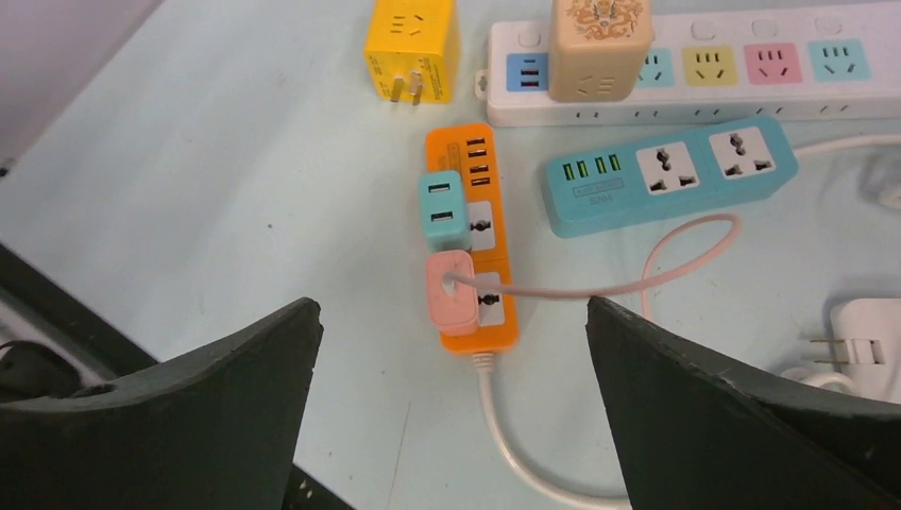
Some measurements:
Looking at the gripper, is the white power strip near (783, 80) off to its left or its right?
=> Right.
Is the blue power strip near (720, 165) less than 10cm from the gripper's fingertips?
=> Nope.
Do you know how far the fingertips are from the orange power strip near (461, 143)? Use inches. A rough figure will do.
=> Around 8in.
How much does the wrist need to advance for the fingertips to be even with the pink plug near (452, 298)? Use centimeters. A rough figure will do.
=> Around 6cm.
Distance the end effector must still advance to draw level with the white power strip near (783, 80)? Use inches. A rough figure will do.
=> Around 8in.
